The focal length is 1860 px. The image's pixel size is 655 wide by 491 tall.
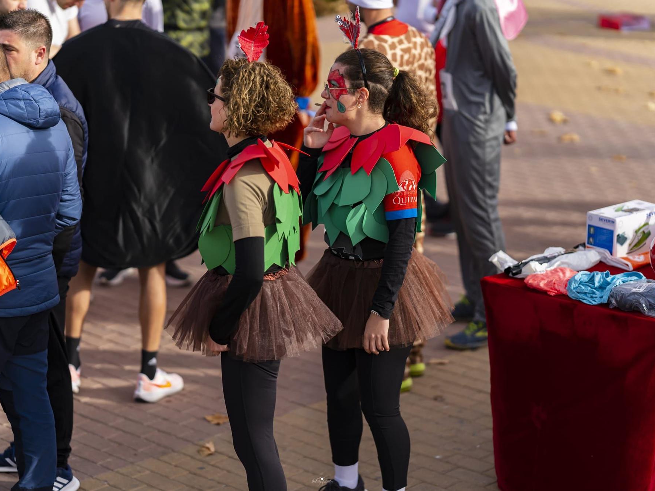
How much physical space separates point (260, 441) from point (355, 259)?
0.91m

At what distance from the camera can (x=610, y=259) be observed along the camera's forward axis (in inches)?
316

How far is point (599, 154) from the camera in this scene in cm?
2104

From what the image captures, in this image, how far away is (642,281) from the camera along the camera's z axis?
729 cm

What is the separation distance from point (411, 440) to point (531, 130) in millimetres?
14519

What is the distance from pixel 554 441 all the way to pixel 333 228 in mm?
1319

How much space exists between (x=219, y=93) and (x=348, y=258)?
1108 mm

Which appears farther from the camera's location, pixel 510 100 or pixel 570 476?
pixel 510 100

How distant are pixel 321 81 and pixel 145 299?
1784 cm

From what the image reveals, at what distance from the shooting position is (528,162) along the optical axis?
67.5 feet

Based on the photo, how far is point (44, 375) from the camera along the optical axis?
7.61 metres

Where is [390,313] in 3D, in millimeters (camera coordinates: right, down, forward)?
(229, 248, 6813)

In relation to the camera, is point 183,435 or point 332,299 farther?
point 183,435

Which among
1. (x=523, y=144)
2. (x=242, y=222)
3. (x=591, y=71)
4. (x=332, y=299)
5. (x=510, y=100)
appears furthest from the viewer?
(x=591, y=71)

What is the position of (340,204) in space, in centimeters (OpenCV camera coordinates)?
(5, -15, 692)

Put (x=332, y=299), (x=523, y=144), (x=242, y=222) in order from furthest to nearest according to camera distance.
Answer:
(x=523, y=144), (x=332, y=299), (x=242, y=222)

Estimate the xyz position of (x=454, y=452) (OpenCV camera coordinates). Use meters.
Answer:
(0.60, 0.98, 8.85)

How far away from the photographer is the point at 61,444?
8.28 m

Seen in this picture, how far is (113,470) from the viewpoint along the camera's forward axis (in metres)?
8.63

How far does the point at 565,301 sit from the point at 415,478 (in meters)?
1.48

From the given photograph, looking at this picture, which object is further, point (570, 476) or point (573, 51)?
point (573, 51)

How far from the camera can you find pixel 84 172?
9.37 meters

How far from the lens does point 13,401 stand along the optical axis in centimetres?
752
